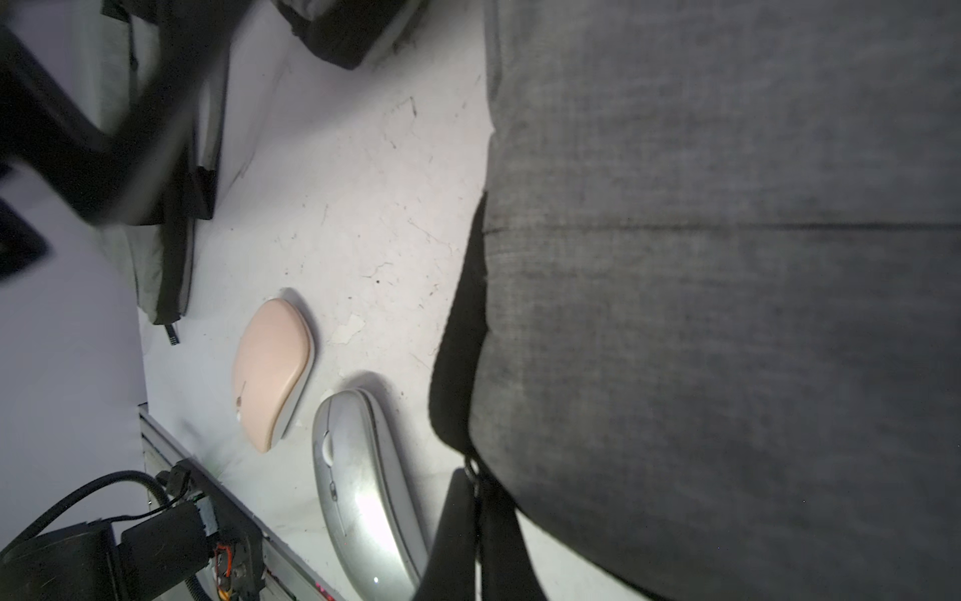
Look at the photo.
Q: In standard image coordinates, where y grows downward, which of the pink mouse at pixel 270,363 or the silver mouse at pixel 360,494 has the smaller y value?
A: the pink mouse
Q: Which of the pink mouse at pixel 270,363 or the silver mouse at pixel 360,494 would a wiper moving upward from the image's bottom border reach sooner?
A: the silver mouse
